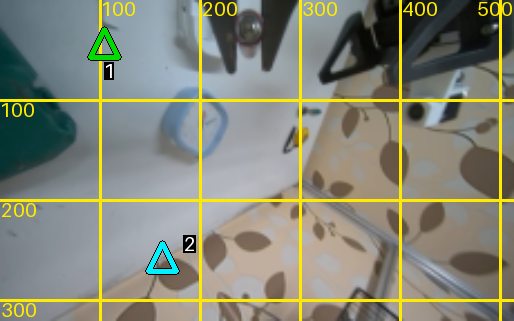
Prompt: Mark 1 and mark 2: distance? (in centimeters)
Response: About 39.7 cm

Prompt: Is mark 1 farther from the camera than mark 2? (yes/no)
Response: No

